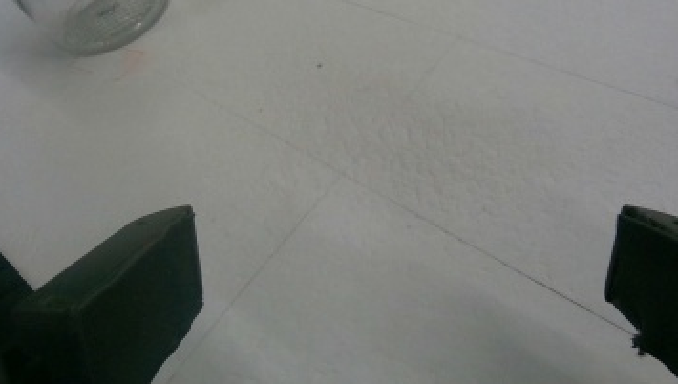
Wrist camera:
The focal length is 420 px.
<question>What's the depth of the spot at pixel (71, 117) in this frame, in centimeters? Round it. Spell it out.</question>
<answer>twenty-three centimetres</answer>
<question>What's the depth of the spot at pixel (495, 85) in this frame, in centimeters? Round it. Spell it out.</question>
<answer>eighteen centimetres</answer>
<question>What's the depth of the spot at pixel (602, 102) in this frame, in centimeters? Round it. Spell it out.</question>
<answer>seventeen centimetres</answer>
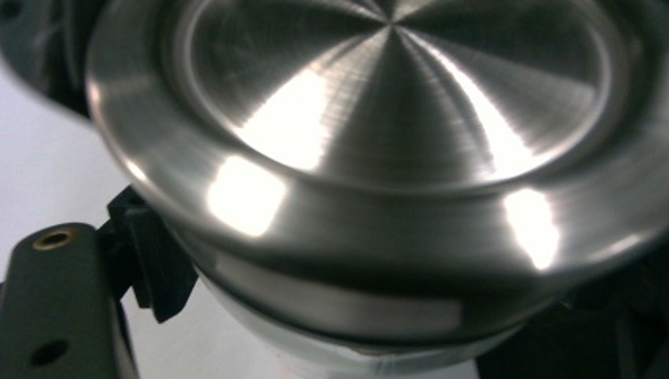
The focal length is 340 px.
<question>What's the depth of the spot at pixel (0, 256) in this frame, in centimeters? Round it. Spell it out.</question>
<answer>twenty-three centimetres</answer>
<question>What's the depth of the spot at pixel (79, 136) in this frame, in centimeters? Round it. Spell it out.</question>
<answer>twenty-nine centimetres</answer>
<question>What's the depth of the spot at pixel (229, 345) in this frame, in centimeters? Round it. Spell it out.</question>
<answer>twenty centimetres</answer>
